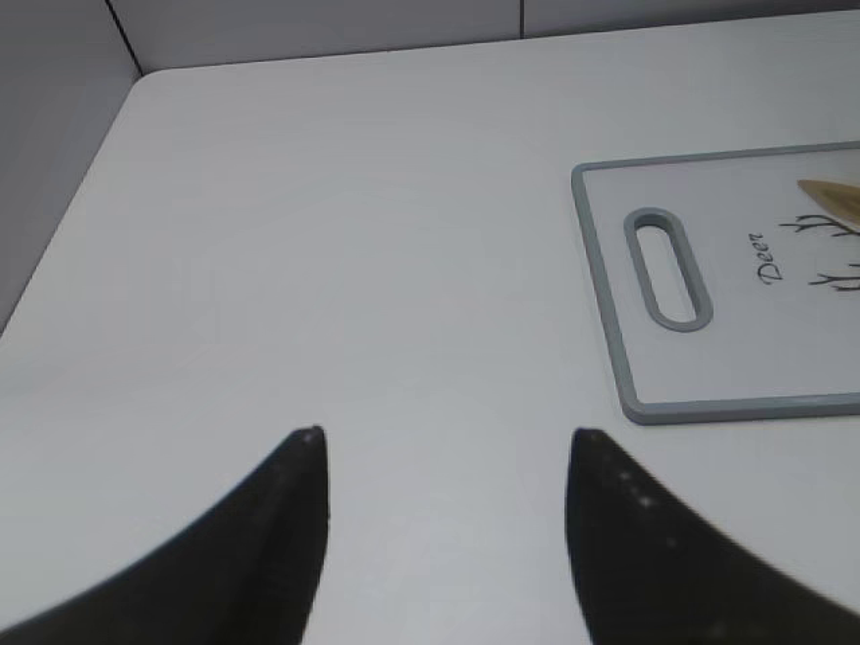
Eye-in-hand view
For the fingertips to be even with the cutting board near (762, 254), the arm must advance 12.9 inches.
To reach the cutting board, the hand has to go right.
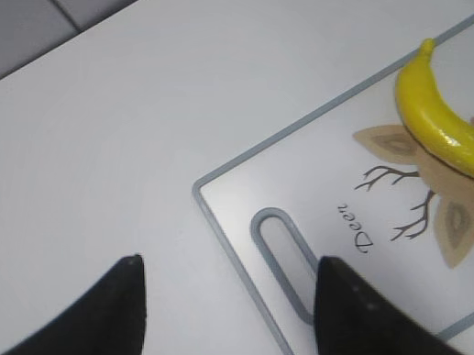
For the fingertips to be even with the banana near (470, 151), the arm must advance 9.9 inches.
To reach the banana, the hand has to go right.
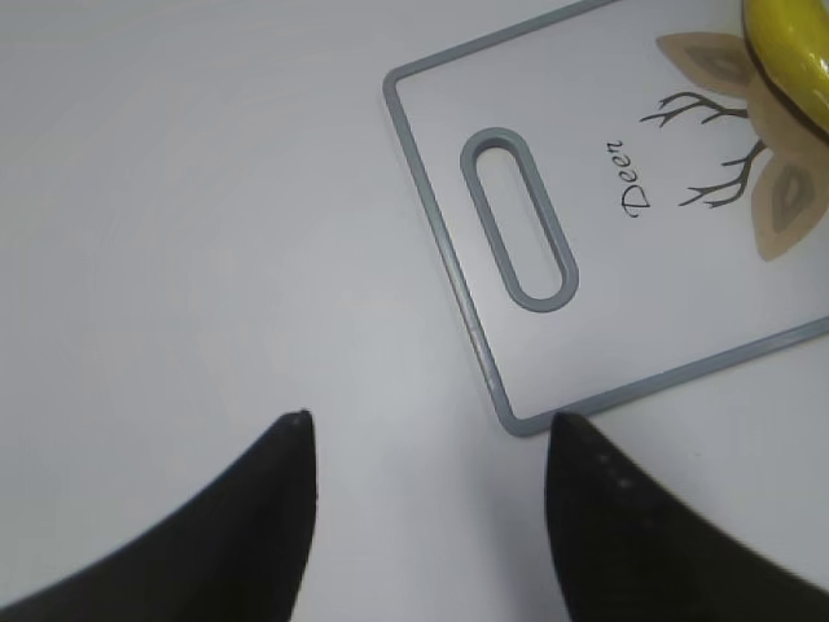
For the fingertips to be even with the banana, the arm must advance 10.1 inches.
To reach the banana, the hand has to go right.
